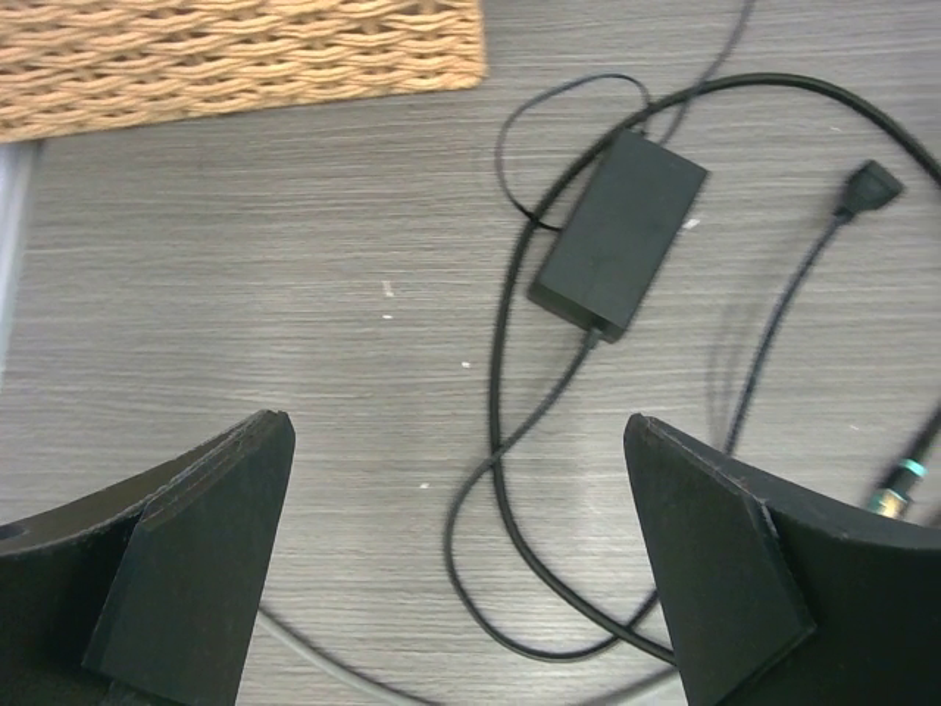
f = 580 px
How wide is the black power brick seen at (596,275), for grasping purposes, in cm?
5.5 centimetres.

